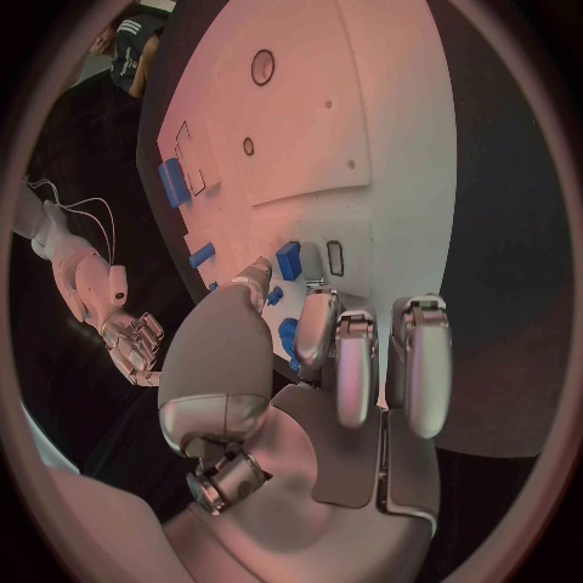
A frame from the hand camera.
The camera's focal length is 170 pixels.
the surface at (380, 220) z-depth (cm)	10.2
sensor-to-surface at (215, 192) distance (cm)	17.5
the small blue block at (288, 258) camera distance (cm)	13.2
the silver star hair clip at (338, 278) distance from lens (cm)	no silver star hair clip in this image
